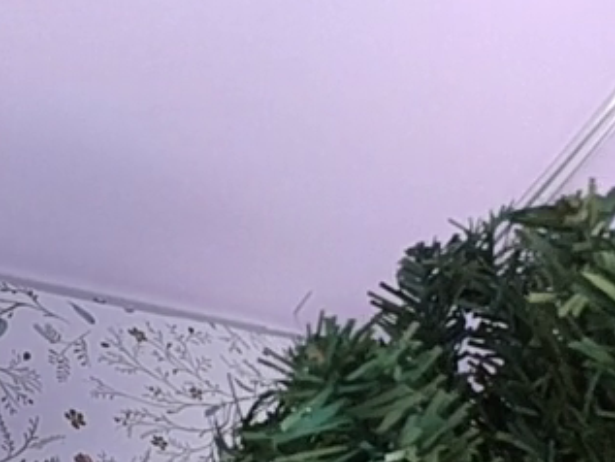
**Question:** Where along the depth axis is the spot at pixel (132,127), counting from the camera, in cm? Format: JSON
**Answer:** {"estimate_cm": 51.9}

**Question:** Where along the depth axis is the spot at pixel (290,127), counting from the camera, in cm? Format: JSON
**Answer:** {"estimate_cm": 61.3}

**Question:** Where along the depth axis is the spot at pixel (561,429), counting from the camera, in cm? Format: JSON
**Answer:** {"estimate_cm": 14.3}

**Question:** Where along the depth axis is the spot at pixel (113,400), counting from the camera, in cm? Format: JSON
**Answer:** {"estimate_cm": 48.9}

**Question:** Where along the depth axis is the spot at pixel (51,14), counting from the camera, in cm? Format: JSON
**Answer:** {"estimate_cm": 41.8}

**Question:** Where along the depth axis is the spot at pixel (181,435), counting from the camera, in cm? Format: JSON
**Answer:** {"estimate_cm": 51.4}

